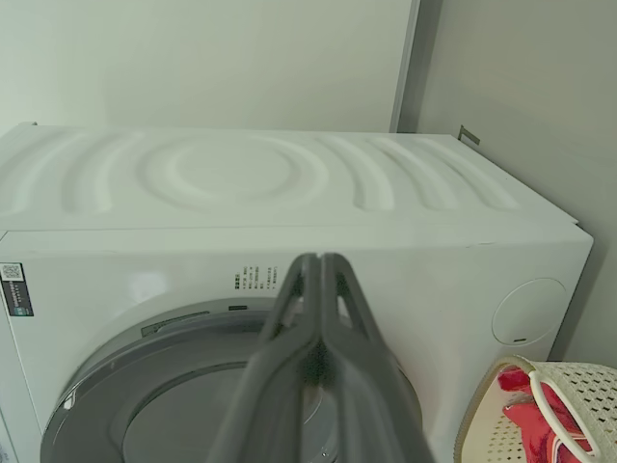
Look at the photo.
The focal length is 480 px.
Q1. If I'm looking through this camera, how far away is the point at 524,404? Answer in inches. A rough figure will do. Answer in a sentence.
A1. The distance from the camera to the point at 524,404 is 22 in.

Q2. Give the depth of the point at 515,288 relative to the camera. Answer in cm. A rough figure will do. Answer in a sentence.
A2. Seen from the camera, the point at 515,288 lies at a depth of 56 cm.

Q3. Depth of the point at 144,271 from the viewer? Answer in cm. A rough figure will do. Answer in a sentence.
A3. The camera is separated from the point at 144,271 by 49 cm.

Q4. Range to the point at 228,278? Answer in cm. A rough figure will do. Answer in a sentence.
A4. The z-distance from the camera to the point at 228,278 is 50 cm.

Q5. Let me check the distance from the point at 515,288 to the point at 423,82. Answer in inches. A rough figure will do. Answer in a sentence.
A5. The 3D distance between the point at 515,288 and the point at 423,82 comes to 29 in.

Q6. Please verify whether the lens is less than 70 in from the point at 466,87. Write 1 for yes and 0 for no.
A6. 1

